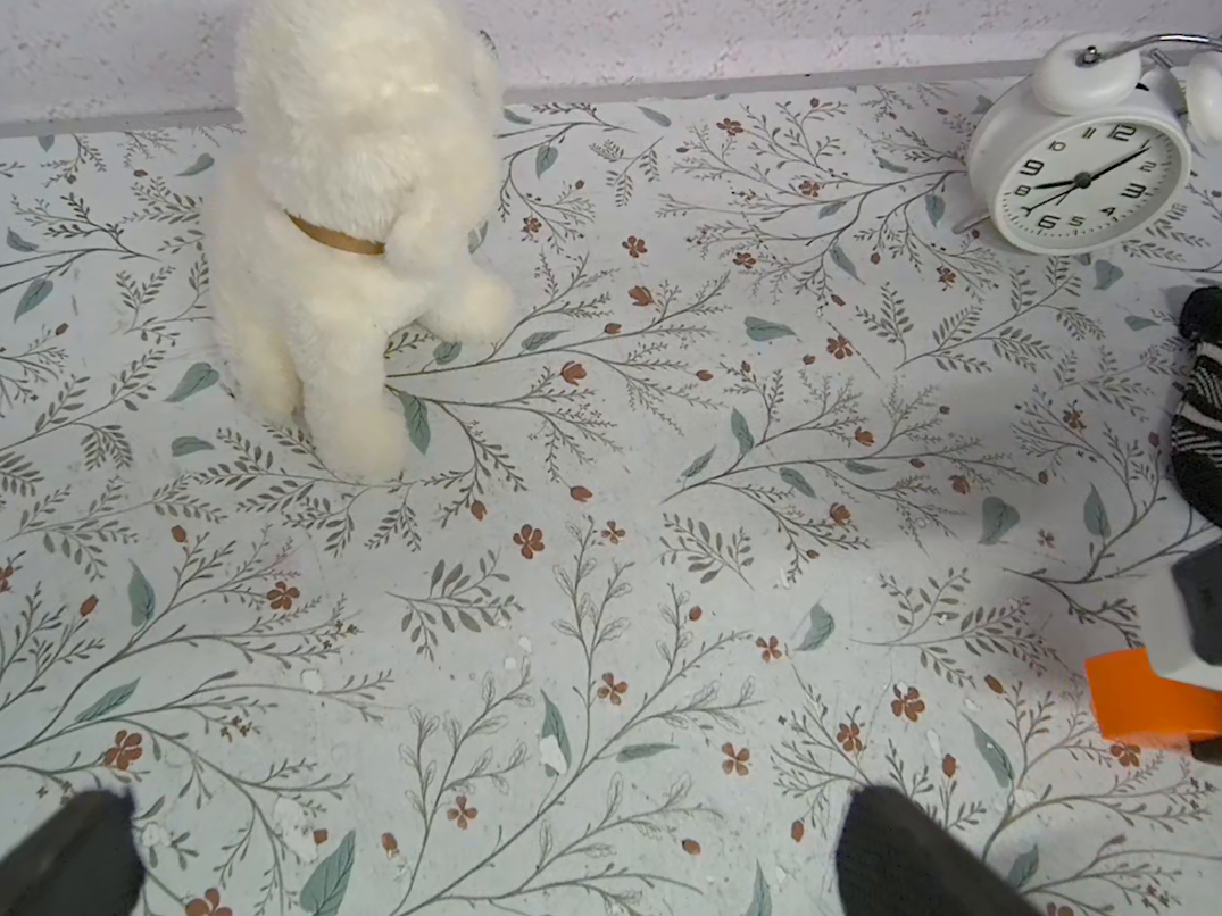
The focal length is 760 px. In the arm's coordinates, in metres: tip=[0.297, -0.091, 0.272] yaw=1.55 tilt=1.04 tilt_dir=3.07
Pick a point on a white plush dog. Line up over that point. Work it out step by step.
White plush dog: pixel (358, 184)
Spot straight below the gripper: (458, 896)
Gap right in the picture ~ -0.047 m
Gap up in the picture ~ 0.211 m
Picture right, in the arm's axes = (cos(yaw), sin(yaw)) = (cos(1.55), sin(1.55)) = (0.021, 1.000)
Picture up, in the arm's axes = (-sin(yaw), cos(yaw)) = (-1.000, 0.021)
Move = gap right * picture right + gap up * picture up = -0.047 * (0.021, 1.000) + 0.211 * (-1.000, 0.021) = (-0.212, -0.043) m
New position = tip + move = (0.297, -0.091) + (-0.212, -0.043) = (0.085, -0.134) m
Distance to move = sqrt((-0.212)**2 + (-0.043)**2) = 0.216 m
Already lined up (within 0.02 m)? 0.216 >= 0.02, so no
